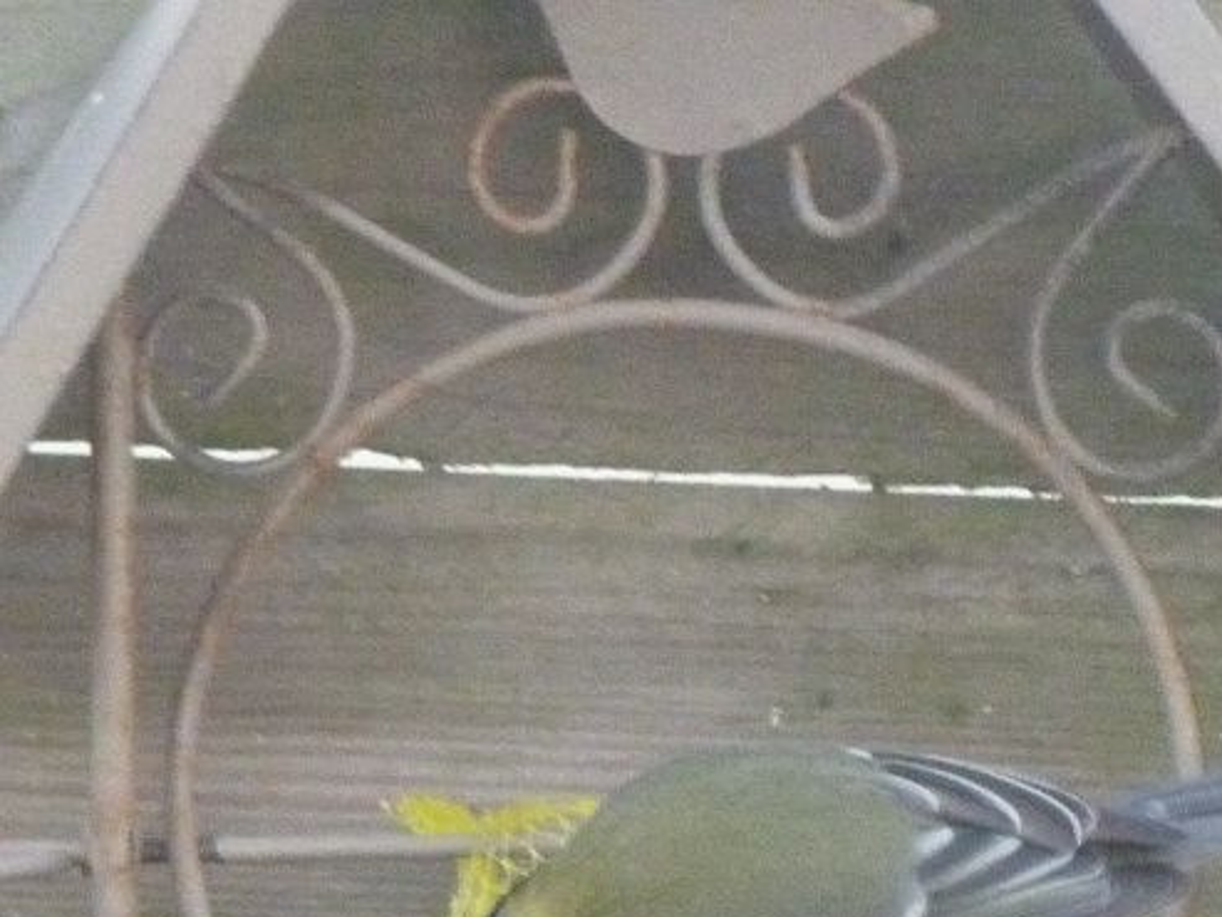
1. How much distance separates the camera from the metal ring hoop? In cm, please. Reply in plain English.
Around 65.4 cm.
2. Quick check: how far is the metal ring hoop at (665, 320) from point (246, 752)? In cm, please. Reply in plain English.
Close to 9.2 cm.
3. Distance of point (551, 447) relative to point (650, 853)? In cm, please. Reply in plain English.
Straight line: 6.2 cm.
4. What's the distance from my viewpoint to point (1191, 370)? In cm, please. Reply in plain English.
Its depth is about 69.4 cm.
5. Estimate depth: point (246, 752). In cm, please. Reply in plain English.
Approximately 69.6 cm.
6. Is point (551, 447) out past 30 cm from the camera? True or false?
true
